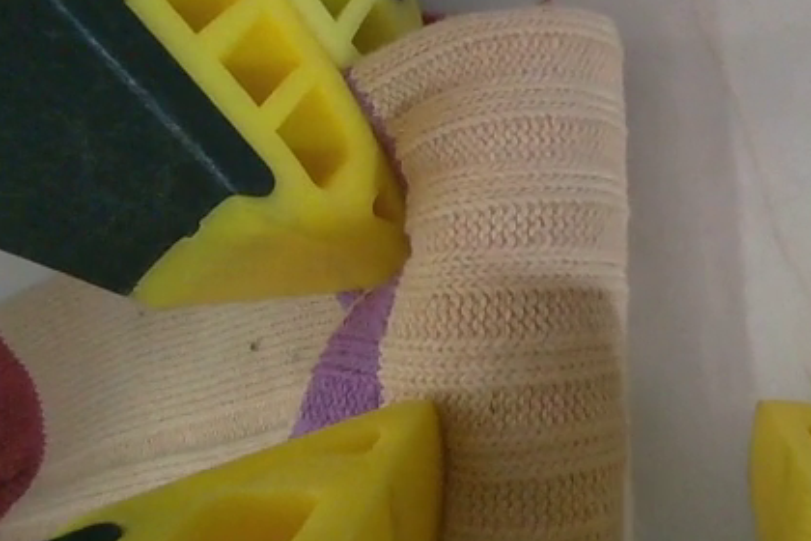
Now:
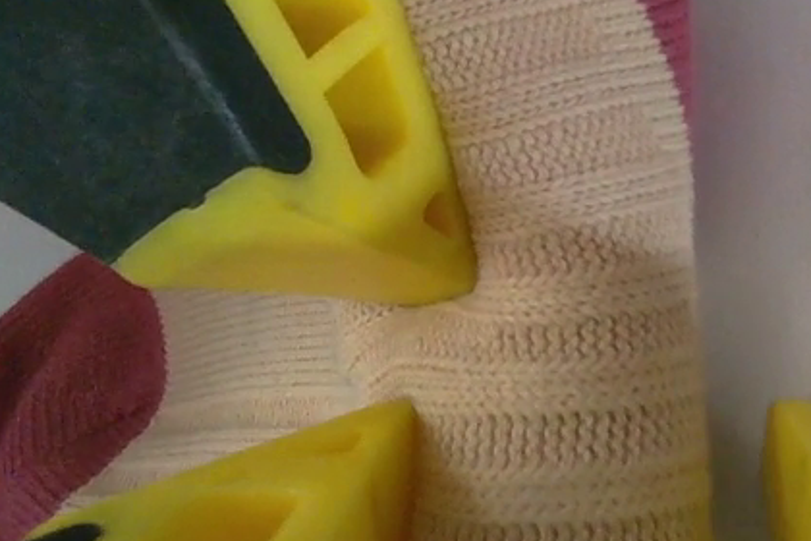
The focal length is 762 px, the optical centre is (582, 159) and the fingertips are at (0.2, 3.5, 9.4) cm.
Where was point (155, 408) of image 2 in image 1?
[35, 470]
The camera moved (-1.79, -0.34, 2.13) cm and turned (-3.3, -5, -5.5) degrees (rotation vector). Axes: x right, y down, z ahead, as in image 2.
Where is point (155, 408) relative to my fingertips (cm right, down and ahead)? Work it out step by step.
Same point in image 1: (35, 470)
Lens distortion: small
Without the rotation = (35, 470) rotated by (3.3, 5, 5.5) degrees = (116, 358)
Shift in y = 358 - 408 = -50 px
Pixels from centre = 358 - 159 = 199 px
Depth = (focal length * move down - pixels from centre * move ahead) / shift = (762 * (-0.34) - 199 * 2.13) / (-50) = (-259.08 - 423.87) / (-50) = -682.95 / (-50) = 13.7 cm
Right of the camera = (x - centre x) * depth / focal length = (155 - 582) * 13.7 / 762 = -7.7 cm
Down from the camera = (y - centre y) * depth / focal length = (408 - 159) * 13.7 / 762 = 4.5 cm
Offset = (right, down, depth) - fingertips = (-7.7, 4.5, 13.7) - (0.2, 3.5, 9.4) = (-7.9, 1.0, 4.3) cm
Between the fingers? no
